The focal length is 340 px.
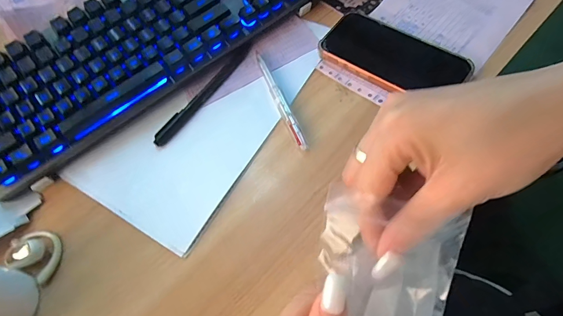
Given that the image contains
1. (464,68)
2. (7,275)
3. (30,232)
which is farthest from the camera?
(464,68)

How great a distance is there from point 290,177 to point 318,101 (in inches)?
3.68

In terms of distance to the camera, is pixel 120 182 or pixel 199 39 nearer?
pixel 120 182

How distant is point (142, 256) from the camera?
290mm

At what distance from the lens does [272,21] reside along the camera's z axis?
39.0 cm

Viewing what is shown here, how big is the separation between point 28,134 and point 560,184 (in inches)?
58.00

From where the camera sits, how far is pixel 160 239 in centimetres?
29.5

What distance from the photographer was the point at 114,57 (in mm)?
328

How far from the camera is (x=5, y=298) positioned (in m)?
0.25

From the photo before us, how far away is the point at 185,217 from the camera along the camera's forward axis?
303 millimetres

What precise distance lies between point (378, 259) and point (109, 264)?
0.23 metres

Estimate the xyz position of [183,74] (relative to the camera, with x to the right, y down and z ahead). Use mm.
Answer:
(-104, -88, 361)

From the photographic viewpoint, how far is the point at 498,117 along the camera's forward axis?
0.457ft

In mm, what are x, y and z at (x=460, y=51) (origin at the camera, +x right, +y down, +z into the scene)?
(192, -114, 364)

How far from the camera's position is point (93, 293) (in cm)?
28.2

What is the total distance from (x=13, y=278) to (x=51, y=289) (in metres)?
0.03

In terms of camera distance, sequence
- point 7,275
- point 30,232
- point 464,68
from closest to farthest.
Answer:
point 7,275 < point 30,232 < point 464,68

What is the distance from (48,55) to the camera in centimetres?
33.1

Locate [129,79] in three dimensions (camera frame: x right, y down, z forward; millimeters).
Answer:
(-152, -79, 341)

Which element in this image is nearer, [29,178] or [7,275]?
[7,275]

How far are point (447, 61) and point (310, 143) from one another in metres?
0.17

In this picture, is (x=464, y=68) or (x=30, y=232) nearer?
(x=30, y=232)

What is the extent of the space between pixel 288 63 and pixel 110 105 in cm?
18.8
